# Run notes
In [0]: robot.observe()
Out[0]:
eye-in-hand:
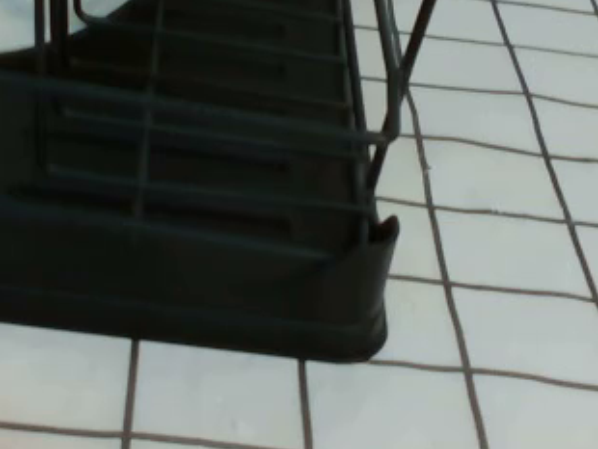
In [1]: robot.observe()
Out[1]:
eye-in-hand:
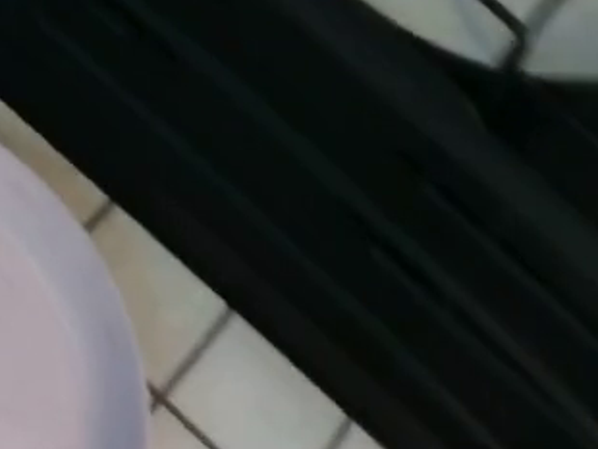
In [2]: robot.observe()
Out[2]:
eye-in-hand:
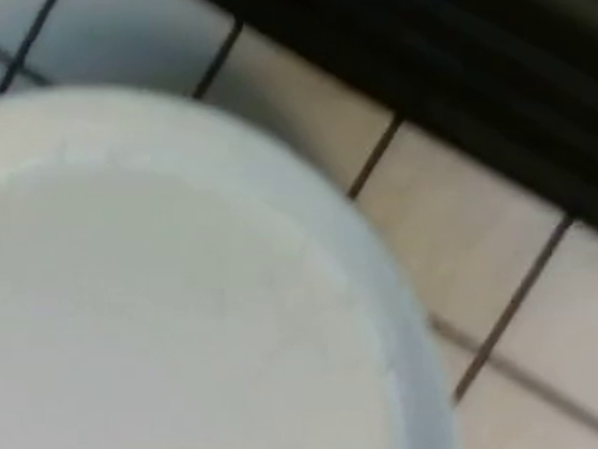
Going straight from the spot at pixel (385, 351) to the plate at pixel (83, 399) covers 0.083 m.
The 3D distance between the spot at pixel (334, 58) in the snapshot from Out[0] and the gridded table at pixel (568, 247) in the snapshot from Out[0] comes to 0.110 m.
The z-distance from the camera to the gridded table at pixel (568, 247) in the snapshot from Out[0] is 0.414 m.
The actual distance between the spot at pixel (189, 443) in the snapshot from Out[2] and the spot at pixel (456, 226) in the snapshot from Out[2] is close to 0.093 m.
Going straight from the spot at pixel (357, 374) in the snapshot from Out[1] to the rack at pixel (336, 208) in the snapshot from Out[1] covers 0.056 m.
